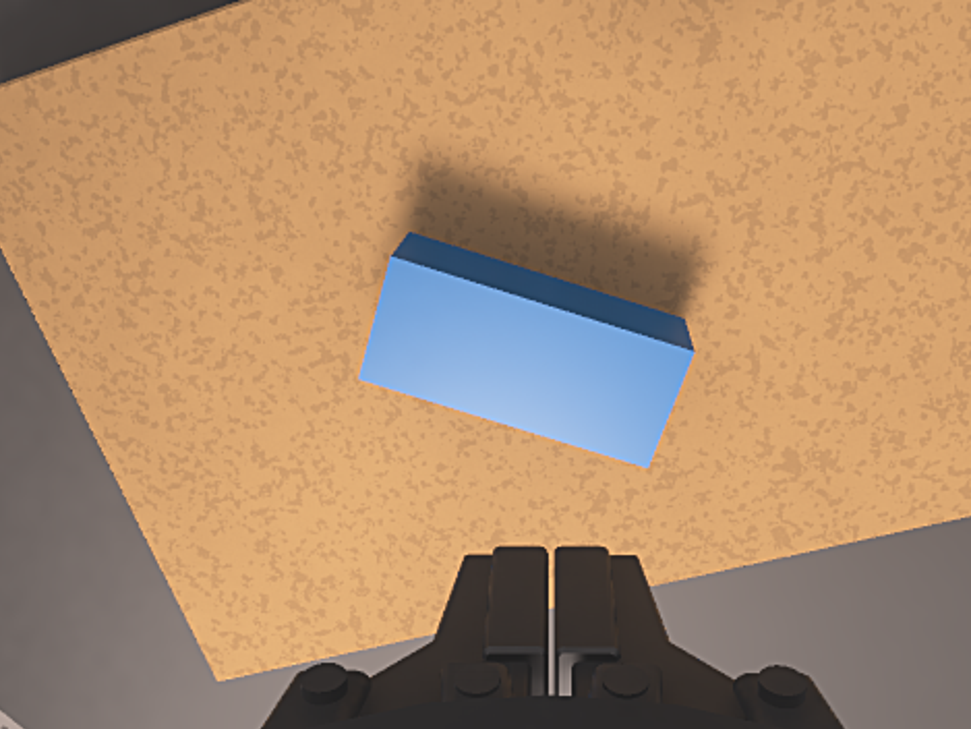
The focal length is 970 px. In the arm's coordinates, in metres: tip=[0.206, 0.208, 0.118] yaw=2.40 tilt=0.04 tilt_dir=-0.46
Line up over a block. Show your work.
Block: at (526, 348)
Where the gripper would land: (564, 367)
Gap right in the picture ≈ -0.008 m
Gap up in the picture ≈ 0.004 m
Picture right, in the arm's axes = (cos(yaw), sin(yaw)) = (cos(2.40), sin(2.40)) = (-0.737, 0.675)
Picture up, in the arm's axes = (-sin(yaw), cos(yaw)) = (-0.675, -0.737)
Move = gap right × picture right + gap up × picture up = -0.008 × (-0.737, 0.675) + 0.004 × (-0.675, -0.737) = (0.003, -0.008) m
New position = tip + move = (0.206, 0.208) + (0.003, -0.008) = (0.209, 0.200) m
Distance to move = √(0.003² + (-0.008)²) = 0.009 m
Lined up already (within 0.02 m)? 0.009 < 0.02, so yes
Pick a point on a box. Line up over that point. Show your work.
Box: at (584, 156)
Where the gripper would land: (564, 367)
Gap right in the picture ≈ 0.003 m
Gap up in the picture ≈ 0.039 m
Picture right, in the arm's axes = (cos(yaw), sin(yaw)) = (cos(2.40), sin(2.40)) = (-0.737, 0.675)
Picture up, in the arm's axes = (-sin(yaw), cos(yaw)) = (-0.675, -0.737)
Move = gap right × picture right + gap up × picture up = 0.003 × (-0.737, 0.675) + 0.039 × (-0.675, -0.737) = (-0.029, -0.027) m
New position = tip + move = (0.206, 0.208) + (-0.029, -0.027) = (0.177, 0.181) m
Distance to move = √((-0.029)² + (-0.027)²) = 0.040 m
Lined up already (within 0.02 m)? 0.040 ≥ 0.02, so no
